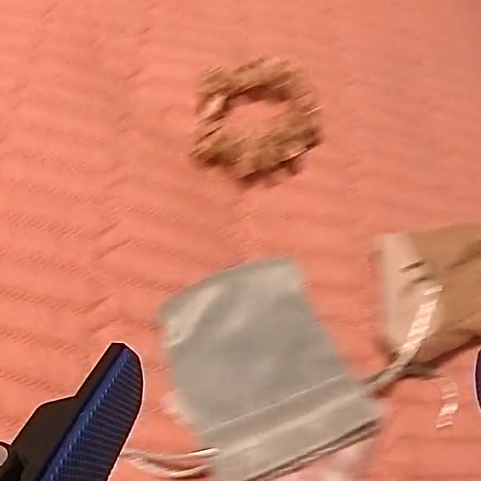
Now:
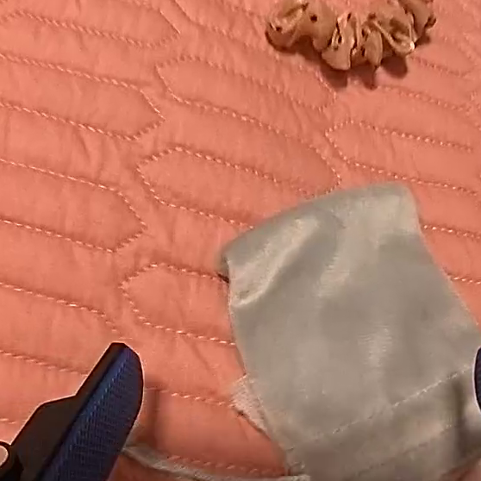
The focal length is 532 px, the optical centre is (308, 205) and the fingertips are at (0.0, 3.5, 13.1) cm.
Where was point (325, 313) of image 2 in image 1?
[228, 347]
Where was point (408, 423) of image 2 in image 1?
[279, 418]
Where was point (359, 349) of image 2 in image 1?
[251, 371]
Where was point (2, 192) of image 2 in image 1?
[12, 277]
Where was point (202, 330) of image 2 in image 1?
[146, 362]
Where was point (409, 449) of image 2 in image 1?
[279, 434]
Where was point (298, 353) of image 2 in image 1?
[208, 375]
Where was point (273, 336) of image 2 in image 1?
[192, 364]
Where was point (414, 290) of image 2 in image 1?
[293, 330]
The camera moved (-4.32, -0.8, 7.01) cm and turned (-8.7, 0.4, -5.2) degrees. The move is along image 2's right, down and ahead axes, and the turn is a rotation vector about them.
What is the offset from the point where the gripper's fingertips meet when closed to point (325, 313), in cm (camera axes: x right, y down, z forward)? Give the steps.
Match in image 1: (228, 347)
Lens distortion: small
Corrected for the turn = (228, 347) rotated by (8.7, -0.4, 5.2) degrees = (218, 256)
Shift in x = 218 - 325 = -107 px
Pixels from centre = 218 - 308 = -90 px
Depth = (focal length * move right - pixels from centre * move ahead) / shift = (532 * (-4.32) - (-90) * 7.01) / (-107) = (-2298.24 - (-630.9)) / (-107) = -1667.34 / (-107) = 15.6 cm
Right of the camera = (x - centre x) * depth / focal length = (325 - 308) * 15.6 / 532 = 0.5 cm
Down from the camera = (y - centre y) * depth / focal length = (313 - 205) * 15.6 / 532 = 3.2 cm
Offset = (right, down, depth) - fingertips = (0.5, 3.2, 15.6) - (0.0, 3.5, 13.1) = (0.5, -0.3, 2.5) cm
Between the fingers? no
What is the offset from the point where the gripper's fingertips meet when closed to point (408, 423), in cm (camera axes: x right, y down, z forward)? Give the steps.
Match in image 1: (279, 418)
Lens distortion: noticeable, but triangulation still works here
Corrected for the turn = (279, 418) rotated by (8.7, -0.4, 5.2) degrees = (262, 326)
Shift in x = 262 - 408 = -146 px
Pixels from centre = 262 - 308 = -46 px
Depth = (focal length * move right - pixels from centre * move ahead) / shift = (532 * (-4.32) - (-46) * 7.01) / (-146) = (-2298.24 - (-322.46)) / (-146) = -1975.78 / (-146) = 13.5 cm
Right of the camera: about 2.8 cm
Down from the camera: about 6.0 cm
Offset = (right, down, depth) - fingertips = (2.8, 6.0, 13.5) - (0.0, 3.5, 13.1) = (2.8, 2.5, 0.4) cm
Between the fingers? no
